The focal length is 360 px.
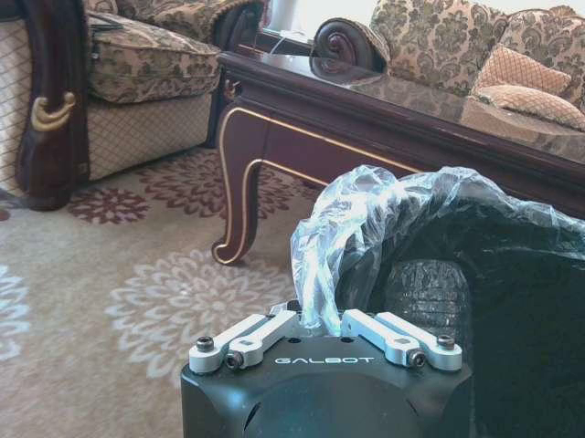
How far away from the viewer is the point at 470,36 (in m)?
2.036

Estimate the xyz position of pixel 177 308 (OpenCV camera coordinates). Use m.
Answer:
(-0.252, 0.184, 0.778)

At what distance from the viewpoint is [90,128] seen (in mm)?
983

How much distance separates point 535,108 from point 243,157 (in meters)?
1.424

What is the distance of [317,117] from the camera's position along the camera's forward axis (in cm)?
70.3

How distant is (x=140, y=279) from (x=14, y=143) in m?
0.430

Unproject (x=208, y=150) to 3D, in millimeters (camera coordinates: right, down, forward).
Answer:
(-382, -334, 1612)

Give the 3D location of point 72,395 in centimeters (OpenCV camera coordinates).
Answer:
(-35.3, 27.4, 56.9)

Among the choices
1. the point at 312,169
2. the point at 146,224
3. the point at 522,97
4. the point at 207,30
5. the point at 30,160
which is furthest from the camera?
the point at 522,97

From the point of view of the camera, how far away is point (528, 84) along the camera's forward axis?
6.323 feet

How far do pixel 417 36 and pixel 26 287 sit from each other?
7.400 ft

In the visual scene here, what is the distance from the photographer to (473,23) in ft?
6.635

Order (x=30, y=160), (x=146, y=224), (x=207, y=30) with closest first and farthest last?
(x=30, y=160), (x=146, y=224), (x=207, y=30)

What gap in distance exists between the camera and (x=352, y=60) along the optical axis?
1.759m

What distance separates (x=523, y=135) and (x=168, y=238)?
0.873 m

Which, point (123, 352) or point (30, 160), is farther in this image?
point (30, 160)

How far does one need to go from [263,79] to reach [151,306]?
1.717ft

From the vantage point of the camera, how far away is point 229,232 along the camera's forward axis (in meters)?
0.903

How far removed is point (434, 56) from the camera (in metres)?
2.103

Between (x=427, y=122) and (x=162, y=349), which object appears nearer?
(x=427, y=122)

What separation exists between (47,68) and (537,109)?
1.778 meters

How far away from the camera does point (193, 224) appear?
108.1cm

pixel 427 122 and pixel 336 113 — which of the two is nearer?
pixel 427 122
